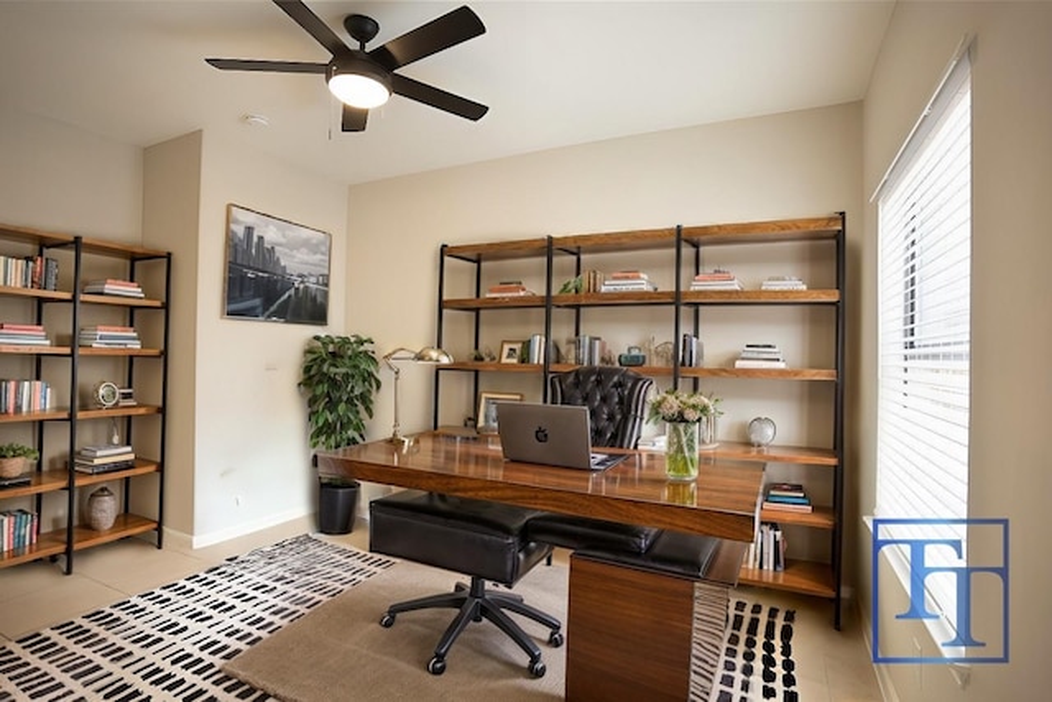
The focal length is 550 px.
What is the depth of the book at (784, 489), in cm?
295.7
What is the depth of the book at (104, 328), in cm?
337.7
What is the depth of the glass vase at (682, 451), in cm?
187.1
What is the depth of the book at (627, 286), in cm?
322.1
